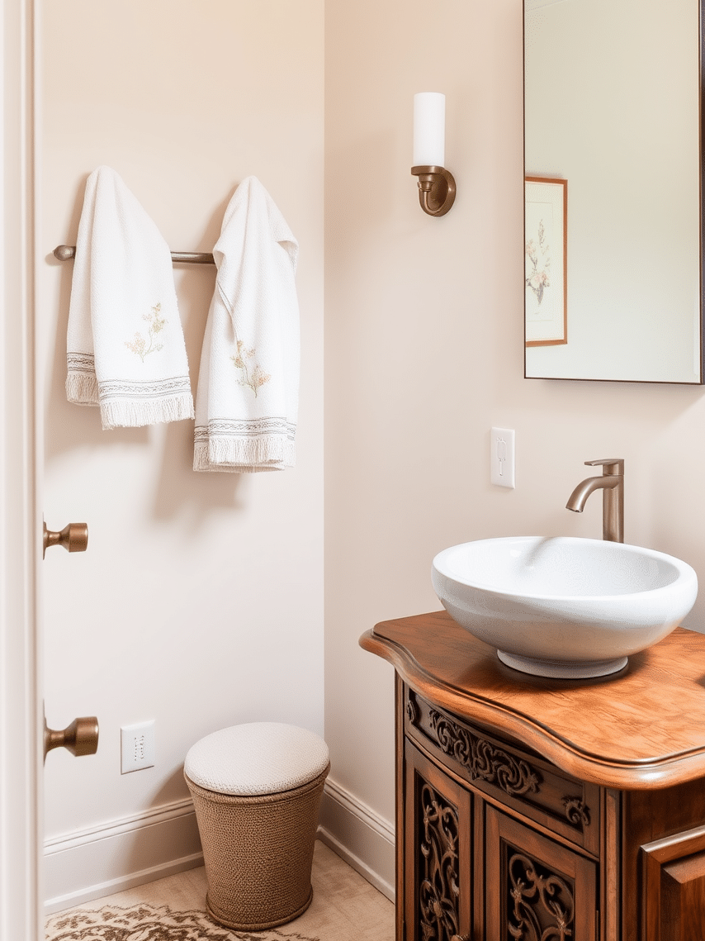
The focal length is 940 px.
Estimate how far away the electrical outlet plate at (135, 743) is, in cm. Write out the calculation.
Opposite edges: (137, 722), (138, 770)
Real size: about 11.4 cm
Size in the image = sqrt((138 - 137)^2 + (770 - 722)^2) = 48 px
Depth = focal length * real size / size in the image = 940 * 11.4 / 48 = 223.2 cm
